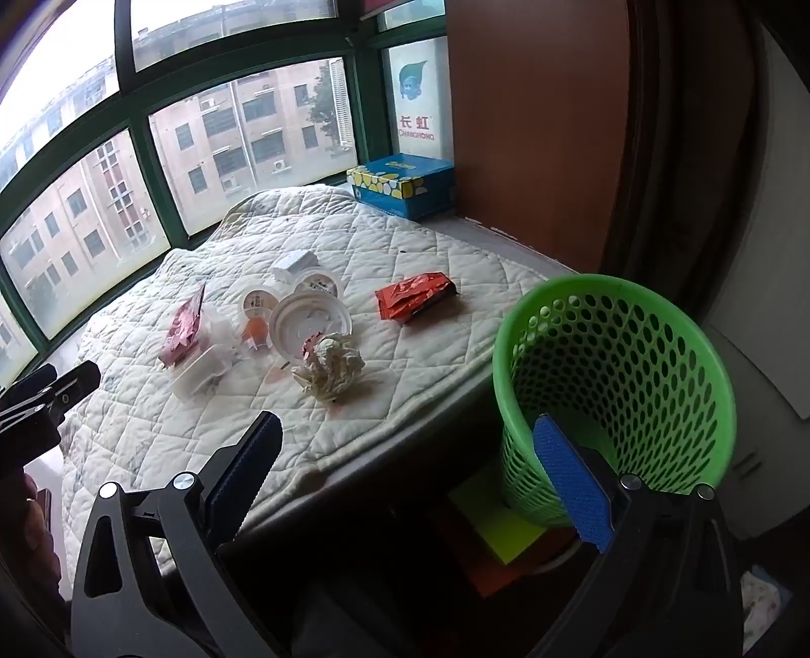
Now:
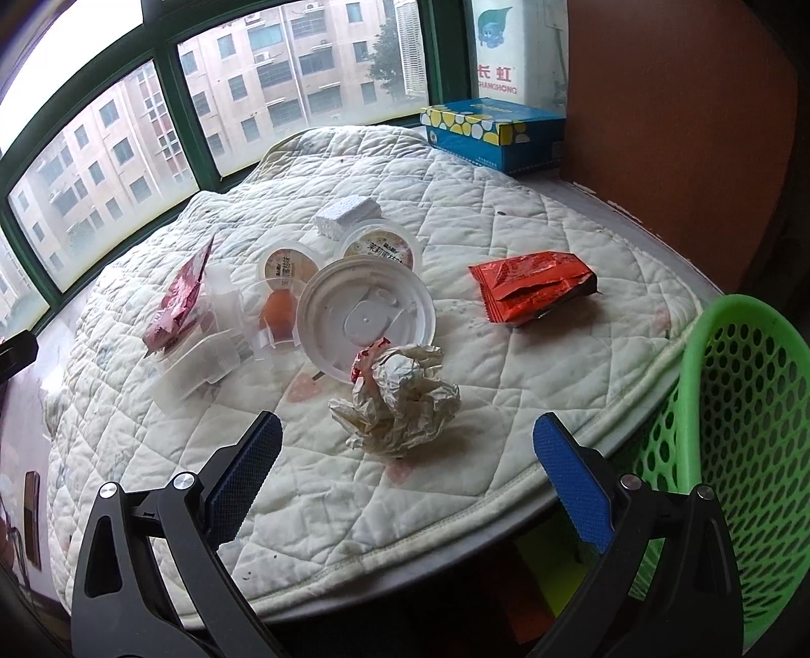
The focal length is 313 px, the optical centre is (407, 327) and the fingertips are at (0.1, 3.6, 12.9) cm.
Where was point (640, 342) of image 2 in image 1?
[492, 321]
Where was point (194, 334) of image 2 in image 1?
[197, 351]
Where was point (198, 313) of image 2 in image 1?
[198, 337]
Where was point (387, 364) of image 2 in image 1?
[320, 343]
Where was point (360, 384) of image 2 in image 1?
[307, 355]
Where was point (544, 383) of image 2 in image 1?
[420, 353]
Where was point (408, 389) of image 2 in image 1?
[332, 354]
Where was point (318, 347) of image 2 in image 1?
[283, 348]
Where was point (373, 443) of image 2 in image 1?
[317, 390]
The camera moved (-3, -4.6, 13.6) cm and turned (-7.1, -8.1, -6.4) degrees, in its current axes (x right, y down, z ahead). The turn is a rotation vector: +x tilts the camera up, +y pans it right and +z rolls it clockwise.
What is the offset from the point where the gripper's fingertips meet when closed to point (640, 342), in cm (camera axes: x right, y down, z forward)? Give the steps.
In image 1: (492, 321)
Lens distortion: too large to triangulate
Depth by eye ≈ 18.9 cm
Right of the camera ≈ 17.7 cm
Down from the camera ≈ 1.2 cm
From the fingertips = (right, down, depth) - fingertips = (17.7, 1.2, 18.9) - (0.1, 3.6, 12.9) = (17.6, -2.4, 6.0) cm
Would closing now pinch that exact spot? no
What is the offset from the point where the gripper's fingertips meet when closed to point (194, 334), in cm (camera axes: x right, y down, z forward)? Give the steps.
In image 1: (197, 351)
Lens distortion: too large to triangulate
Depth by eye ≈ 22.4 cm
Right of the camera ≈ -18.3 cm
Down from the camera ≈ 0.6 cm
From the fingertips = (right, down, depth) - fingertips = (-18.3, 0.6, 22.4) - (0.1, 3.6, 12.9) = (-18.4, -3.0, 9.5) cm
Would closing now pinch that exact spot? no
